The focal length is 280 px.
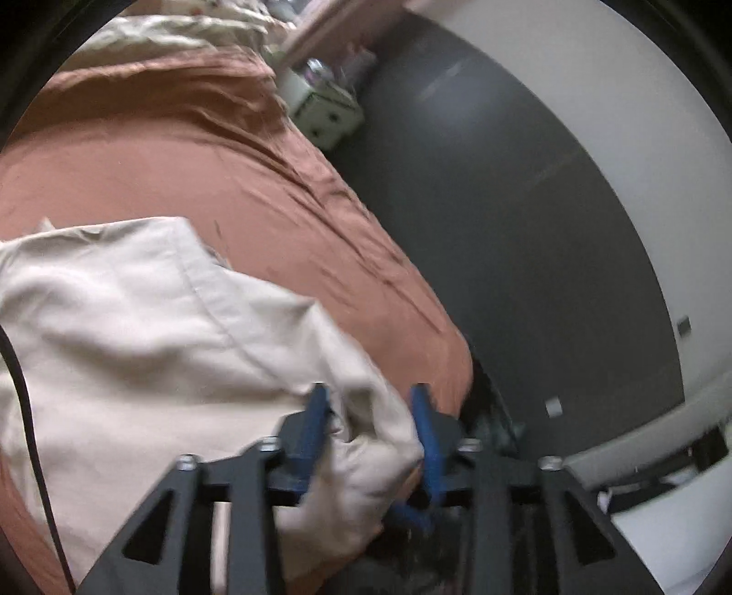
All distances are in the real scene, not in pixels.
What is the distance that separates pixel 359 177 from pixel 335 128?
315mm

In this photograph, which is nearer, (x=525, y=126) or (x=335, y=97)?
(x=525, y=126)

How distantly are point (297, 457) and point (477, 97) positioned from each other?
1490 mm

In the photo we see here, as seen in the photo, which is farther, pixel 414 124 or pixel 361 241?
pixel 414 124

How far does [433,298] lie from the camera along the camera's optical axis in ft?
2.090

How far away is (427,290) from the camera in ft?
2.066

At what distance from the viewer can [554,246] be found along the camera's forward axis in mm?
982

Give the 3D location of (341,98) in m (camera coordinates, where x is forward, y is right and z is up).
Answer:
(1.116, -0.127, 1.126)

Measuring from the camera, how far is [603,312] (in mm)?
914

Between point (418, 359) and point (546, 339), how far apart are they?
3.135ft

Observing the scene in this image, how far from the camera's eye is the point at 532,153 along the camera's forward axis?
0.913 metres

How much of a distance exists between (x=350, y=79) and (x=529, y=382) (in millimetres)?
1828

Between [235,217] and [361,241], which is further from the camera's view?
[361,241]

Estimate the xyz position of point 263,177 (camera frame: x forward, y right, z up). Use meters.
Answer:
(0.445, -0.189, 0.258)

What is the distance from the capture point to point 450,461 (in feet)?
0.251

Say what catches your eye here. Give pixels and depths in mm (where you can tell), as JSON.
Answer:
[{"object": "beige garment", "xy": [137, 330]}, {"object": "white bedside cabinet", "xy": [327, 114], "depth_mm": 1141}, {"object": "rust-brown bedspread", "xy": [192, 165], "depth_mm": 349}, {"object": "dark wall", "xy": [525, 228], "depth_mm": 1036}]

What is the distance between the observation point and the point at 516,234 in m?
1.068

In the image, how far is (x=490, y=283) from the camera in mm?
1199
